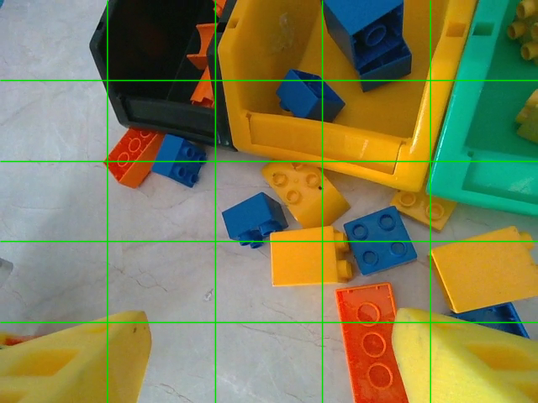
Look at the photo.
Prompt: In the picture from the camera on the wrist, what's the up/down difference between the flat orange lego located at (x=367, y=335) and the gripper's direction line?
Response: down by 3 inches

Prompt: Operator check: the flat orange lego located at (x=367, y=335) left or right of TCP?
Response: right

